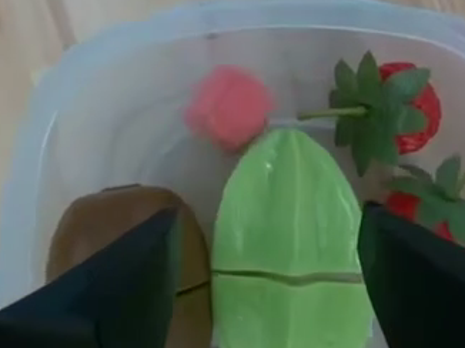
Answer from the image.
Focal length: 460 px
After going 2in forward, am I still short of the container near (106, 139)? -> Yes.
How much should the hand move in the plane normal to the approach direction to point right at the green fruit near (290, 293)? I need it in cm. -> Go 0.9cm to the right and 2.9cm down.
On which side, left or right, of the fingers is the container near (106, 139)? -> Left for the container near (106, 139).
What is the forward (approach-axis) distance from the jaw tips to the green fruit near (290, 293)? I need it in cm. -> That'd be 1.3cm.
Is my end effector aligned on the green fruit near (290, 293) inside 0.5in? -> No.
